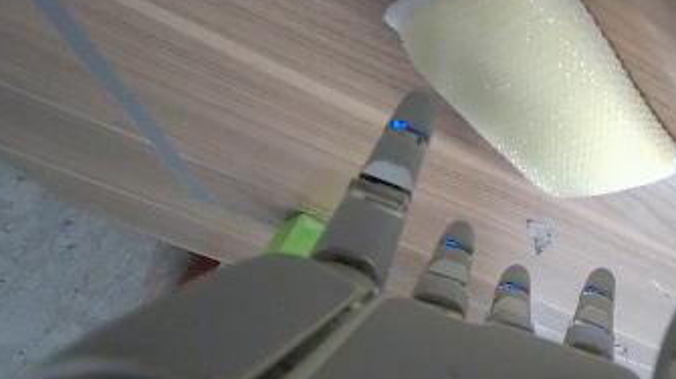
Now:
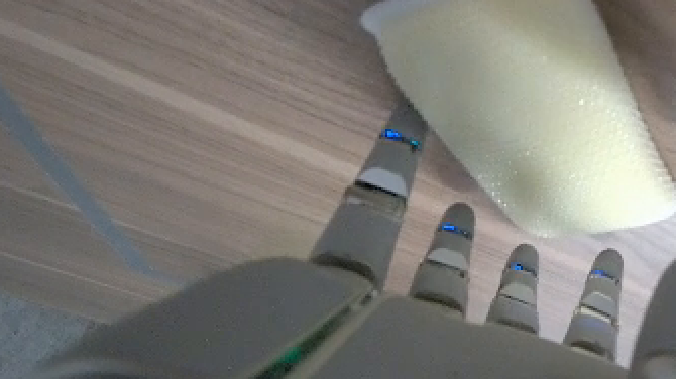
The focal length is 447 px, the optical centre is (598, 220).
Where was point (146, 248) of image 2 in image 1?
[209, 181]
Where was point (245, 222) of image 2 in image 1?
[295, 163]
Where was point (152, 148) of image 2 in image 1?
[214, 92]
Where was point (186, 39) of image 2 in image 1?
out of view
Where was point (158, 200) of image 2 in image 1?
[219, 139]
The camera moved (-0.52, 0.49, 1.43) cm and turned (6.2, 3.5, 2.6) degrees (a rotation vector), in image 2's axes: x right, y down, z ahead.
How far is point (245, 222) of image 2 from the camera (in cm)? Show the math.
Same point in image 1: (295, 163)
Lens distortion: small
With the camera's turn undone = (295, 163) rotated by (-6.2, -3.5, -2.6) degrees = (254, 225)
Parallax in x = 254 - 245 = 9 px, too small to triangulate
Estimated depth ≈ 27.3 cm
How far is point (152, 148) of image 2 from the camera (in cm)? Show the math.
Same point in image 1: (214, 92)
Lens distortion: small, but non-square pixels can throw off triangulation
Estimated depth ≈ 22.7 cm
